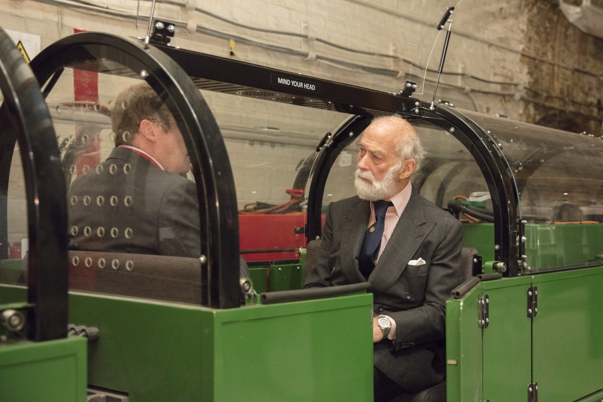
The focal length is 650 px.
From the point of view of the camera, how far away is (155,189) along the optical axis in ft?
6.79

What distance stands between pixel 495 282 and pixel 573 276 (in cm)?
86

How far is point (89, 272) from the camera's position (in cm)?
212

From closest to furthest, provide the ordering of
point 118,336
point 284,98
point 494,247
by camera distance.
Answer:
point 118,336 → point 284,98 → point 494,247

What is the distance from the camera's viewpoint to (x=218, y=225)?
177cm

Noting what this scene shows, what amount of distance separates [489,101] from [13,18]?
210 inches

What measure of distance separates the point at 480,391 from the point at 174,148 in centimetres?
166

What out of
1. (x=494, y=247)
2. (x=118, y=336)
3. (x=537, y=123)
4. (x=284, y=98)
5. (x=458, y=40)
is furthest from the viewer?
(x=537, y=123)

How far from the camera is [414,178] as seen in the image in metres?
4.25

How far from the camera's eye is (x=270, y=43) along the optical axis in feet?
10.3

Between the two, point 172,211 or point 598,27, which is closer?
point 172,211

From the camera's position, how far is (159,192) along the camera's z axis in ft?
6.75

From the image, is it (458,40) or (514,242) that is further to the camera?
(458,40)

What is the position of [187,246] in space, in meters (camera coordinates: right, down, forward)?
(-0.36, 0.14, 2.04)

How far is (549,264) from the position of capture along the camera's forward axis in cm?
338

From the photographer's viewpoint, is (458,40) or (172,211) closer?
(172,211)

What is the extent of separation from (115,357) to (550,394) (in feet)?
7.77

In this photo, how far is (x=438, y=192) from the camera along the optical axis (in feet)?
13.7

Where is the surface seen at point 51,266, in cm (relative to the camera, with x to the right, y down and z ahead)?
(-56, 15, 147)

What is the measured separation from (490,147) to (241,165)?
211cm

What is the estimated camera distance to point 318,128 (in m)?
5.31

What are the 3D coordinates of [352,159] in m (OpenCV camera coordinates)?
(0.31, -0.26, 4.04)

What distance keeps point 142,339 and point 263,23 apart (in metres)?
1.54
